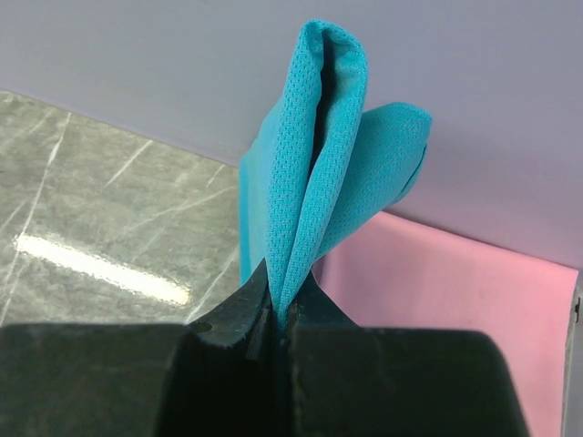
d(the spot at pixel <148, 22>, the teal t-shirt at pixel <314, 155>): 0.18 m
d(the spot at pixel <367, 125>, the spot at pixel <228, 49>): 0.13 m
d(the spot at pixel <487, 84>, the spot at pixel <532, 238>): 0.20 m
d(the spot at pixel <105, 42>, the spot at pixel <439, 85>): 0.22 m
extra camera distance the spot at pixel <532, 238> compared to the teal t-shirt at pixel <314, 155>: 0.21 m
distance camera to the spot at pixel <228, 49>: 0.22 m
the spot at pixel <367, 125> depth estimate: 0.13 m
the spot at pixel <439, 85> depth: 0.19 m
